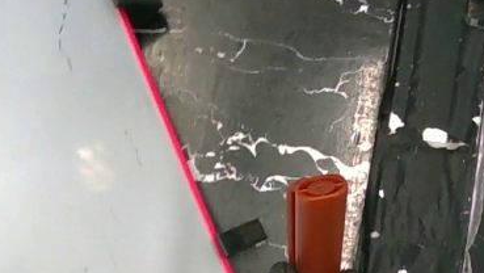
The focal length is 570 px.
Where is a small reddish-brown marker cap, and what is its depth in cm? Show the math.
Pixel: (316, 194)
Edges: (289, 249), (340, 249)
Size in the image = 340 − 289 = 51 px
Physical size ≈ 1.2 cm
Depth = focal length × physical size / size in the image = 570 × 1.2 / 51 = 13.4 cm
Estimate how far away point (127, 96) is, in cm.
29.8
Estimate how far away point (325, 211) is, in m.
0.124
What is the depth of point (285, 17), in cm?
35.7
